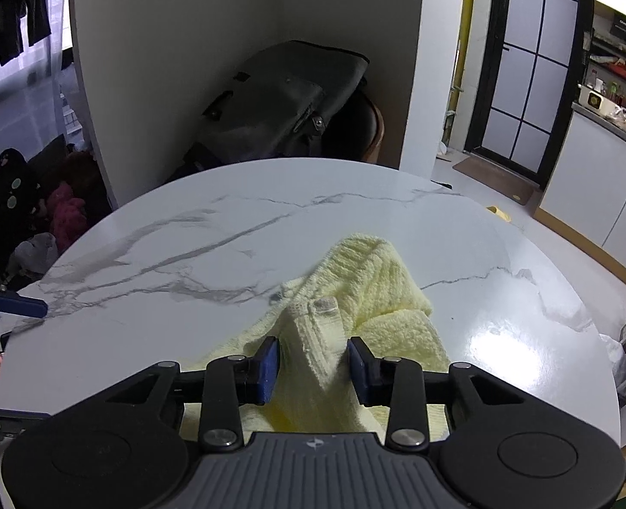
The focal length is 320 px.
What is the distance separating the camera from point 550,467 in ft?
0.12

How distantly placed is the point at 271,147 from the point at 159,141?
1.160 ft

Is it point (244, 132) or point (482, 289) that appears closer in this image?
point (482, 289)

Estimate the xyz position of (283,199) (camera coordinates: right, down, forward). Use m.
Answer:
(-0.033, -0.061, 0.352)

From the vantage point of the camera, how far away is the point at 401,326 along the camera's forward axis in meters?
0.17

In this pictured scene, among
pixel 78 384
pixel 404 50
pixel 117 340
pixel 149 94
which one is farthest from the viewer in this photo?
pixel 149 94

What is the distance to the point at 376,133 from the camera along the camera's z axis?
0.67 m

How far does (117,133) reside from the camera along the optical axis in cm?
67.4

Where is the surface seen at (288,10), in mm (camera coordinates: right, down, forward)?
(-74, -733, 750)

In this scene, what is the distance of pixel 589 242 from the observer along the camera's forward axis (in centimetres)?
135.0

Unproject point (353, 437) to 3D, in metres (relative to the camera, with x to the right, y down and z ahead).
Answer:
(0.008, 0.035, 0.054)

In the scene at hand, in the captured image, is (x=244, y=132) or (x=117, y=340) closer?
(x=117, y=340)

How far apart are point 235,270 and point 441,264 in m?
0.19

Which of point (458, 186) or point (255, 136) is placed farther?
point (458, 186)

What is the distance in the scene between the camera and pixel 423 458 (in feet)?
0.15

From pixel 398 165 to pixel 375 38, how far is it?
1.130ft

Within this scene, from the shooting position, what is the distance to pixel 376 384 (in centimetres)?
9.2

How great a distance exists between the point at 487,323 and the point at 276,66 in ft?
2.43

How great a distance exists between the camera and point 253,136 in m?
0.69

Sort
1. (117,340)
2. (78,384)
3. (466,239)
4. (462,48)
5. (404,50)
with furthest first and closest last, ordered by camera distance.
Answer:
(462,48) → (404,50) → (466,239) → (117,340) → (78,384)

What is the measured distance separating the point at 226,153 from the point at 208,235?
1.575 feet

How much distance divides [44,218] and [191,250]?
1727 mm

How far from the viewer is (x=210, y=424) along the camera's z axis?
0.06 m
